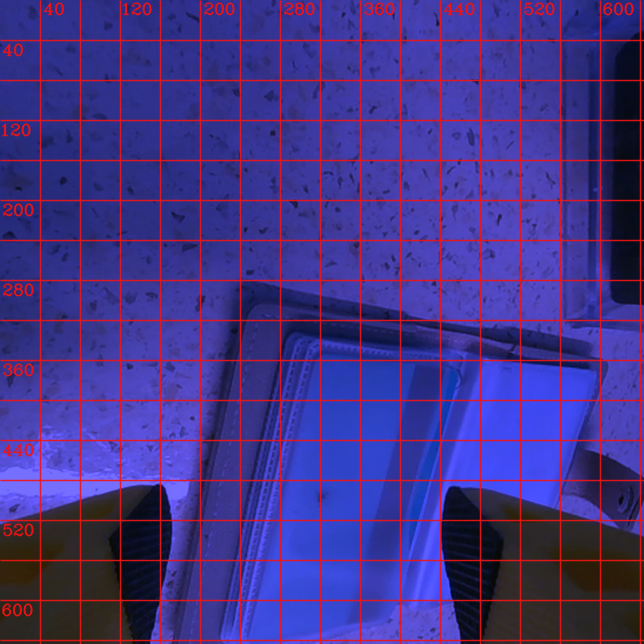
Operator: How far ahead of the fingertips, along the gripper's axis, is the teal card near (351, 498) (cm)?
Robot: 4.5
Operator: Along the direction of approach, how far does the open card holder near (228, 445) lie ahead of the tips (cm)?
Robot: 4.0
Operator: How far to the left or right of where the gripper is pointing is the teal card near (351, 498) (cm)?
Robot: right 1.3
